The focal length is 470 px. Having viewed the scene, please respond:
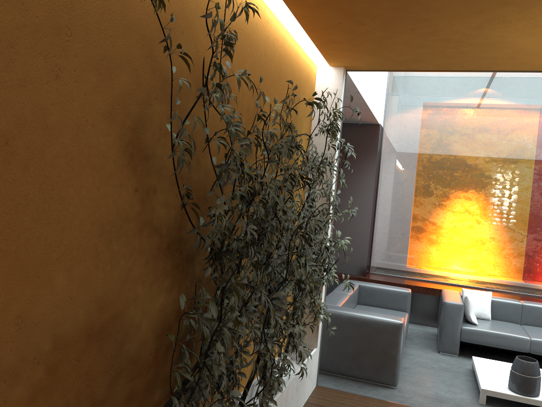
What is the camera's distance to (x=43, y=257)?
145 cm

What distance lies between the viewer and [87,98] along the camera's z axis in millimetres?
1566

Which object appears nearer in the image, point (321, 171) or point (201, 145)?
point (201, 145)

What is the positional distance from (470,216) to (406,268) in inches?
50.5

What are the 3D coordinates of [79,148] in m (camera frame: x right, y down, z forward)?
(-0.63, -0.18, 1.55)

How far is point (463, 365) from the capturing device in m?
5.46

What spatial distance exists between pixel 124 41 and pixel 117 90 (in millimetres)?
184

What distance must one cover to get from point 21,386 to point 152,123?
1058 millimetres

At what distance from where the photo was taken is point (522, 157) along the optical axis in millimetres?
7089

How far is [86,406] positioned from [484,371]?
4.41 metres

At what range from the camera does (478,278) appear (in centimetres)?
728

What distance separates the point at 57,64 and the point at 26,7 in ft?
0.58

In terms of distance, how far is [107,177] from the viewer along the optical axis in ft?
5.59

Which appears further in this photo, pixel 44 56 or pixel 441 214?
pixel 441 214

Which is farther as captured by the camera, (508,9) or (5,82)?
(508,9)

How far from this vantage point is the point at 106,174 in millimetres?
1693

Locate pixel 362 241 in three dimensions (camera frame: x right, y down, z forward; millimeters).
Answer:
(1436, 603, 7380)

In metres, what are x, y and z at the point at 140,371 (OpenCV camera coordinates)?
(-0.56, 0.73, 2.03)

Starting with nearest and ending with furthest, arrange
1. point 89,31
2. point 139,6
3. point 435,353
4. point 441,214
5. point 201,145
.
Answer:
point 89,31, point 139,6, point 201,145, point 435,353, point 441,214

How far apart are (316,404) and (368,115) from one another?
161 inches

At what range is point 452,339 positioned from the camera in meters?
5.74

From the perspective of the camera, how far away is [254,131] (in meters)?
2.23

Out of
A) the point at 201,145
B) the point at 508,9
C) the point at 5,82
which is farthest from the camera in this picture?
the point at 508,9
